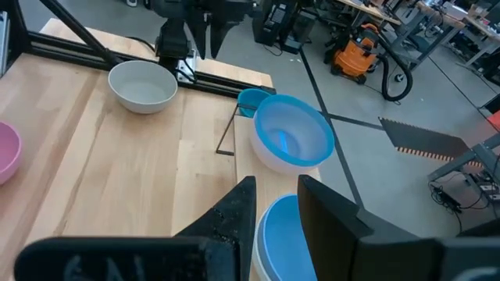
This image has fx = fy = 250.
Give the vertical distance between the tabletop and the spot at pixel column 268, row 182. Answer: 147 mm
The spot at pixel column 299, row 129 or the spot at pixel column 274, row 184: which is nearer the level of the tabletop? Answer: the spot at pixel column 274, row 184
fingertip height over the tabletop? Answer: 454 mm
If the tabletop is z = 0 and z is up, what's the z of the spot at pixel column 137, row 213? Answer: 0 mm
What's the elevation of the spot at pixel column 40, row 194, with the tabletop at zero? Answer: 0 mm
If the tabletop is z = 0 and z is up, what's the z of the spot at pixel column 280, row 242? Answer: 177 mm
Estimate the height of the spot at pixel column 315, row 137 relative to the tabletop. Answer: 196 mm
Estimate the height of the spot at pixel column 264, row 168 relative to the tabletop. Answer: 147 mm
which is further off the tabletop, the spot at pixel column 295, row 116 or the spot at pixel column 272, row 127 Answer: the spot at pixel column 295, row 116
